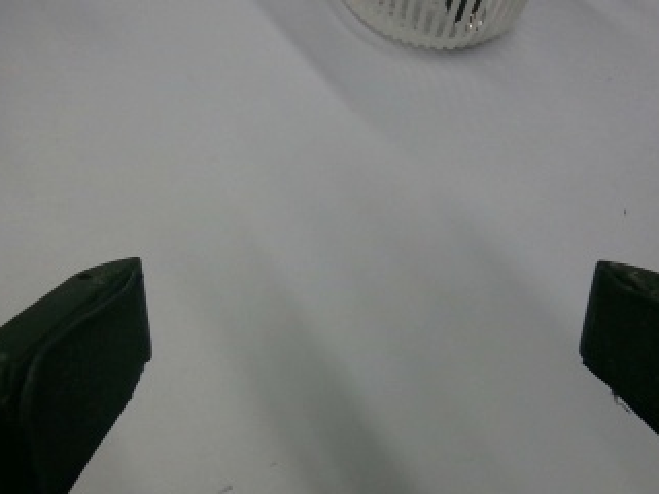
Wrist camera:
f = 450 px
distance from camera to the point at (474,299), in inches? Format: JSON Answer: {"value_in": 7.7}
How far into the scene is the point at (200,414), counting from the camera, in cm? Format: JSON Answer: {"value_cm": 17.4}
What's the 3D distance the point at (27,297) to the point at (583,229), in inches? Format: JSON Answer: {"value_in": 10.0}
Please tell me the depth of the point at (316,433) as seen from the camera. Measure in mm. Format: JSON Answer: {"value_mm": 172}
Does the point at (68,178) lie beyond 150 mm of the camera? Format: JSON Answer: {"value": true}
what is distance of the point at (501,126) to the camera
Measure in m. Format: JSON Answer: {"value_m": 0.235}
